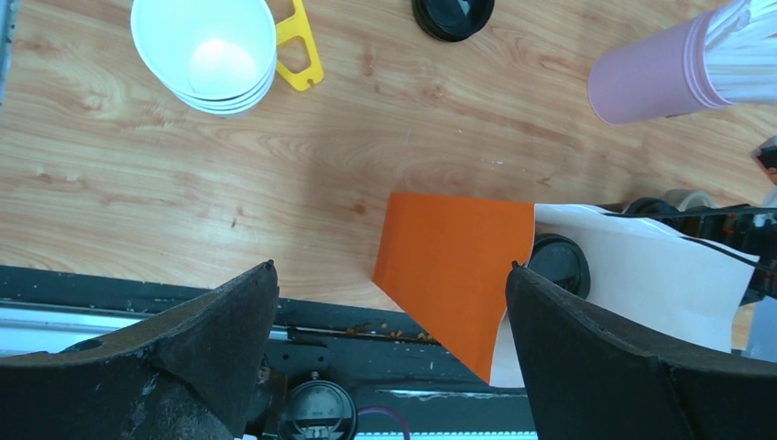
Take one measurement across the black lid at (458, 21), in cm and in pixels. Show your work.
Real size: about 8.3 cm
Edges: (416, 21), (486, 21)
Apparent size = 486 - 416 = 70 px
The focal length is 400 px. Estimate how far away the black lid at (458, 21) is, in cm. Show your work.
Distance = focal length * real size / apparent size = 400 * 8.3 / 70 = 47.4 cm
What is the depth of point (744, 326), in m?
0.713
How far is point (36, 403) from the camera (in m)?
0.050
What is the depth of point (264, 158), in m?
0.430
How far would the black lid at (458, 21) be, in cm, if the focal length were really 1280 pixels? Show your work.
Distance = focal length * real size / apparent size = 1280 * 8.3 / 70 = 151.8 cm
